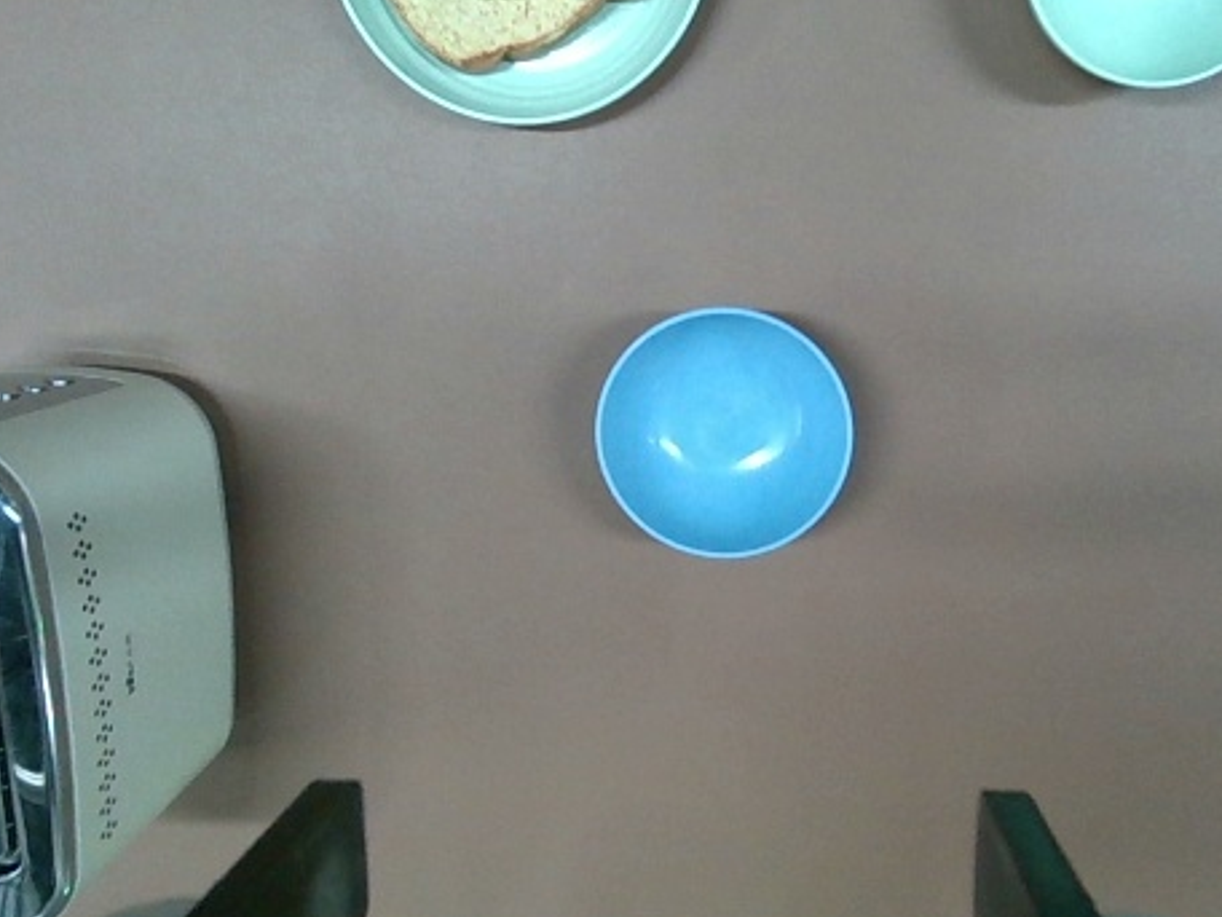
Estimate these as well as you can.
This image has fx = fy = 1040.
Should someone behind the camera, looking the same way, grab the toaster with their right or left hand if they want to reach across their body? Right
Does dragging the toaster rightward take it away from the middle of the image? No
